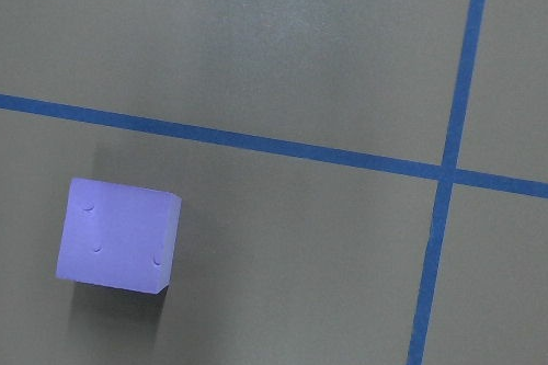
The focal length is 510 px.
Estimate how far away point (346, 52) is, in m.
0.349
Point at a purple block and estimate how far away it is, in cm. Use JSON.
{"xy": [120, 228], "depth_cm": 29.6}
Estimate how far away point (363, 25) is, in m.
0.349
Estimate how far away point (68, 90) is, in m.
0.361
